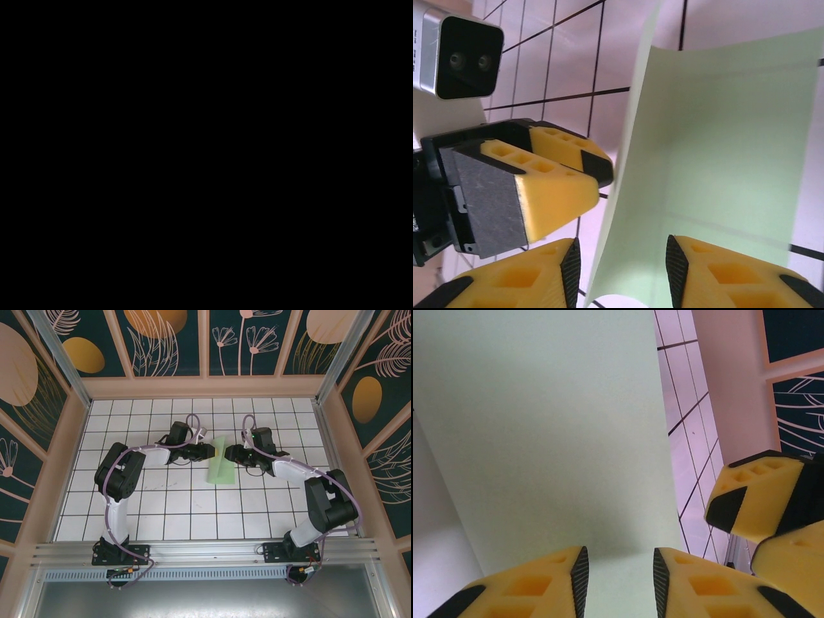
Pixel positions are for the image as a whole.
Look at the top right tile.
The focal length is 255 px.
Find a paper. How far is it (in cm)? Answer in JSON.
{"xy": [734, 128], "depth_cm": 16.1}
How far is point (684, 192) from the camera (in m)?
0.182
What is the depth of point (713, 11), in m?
0.177
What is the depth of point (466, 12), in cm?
64.6
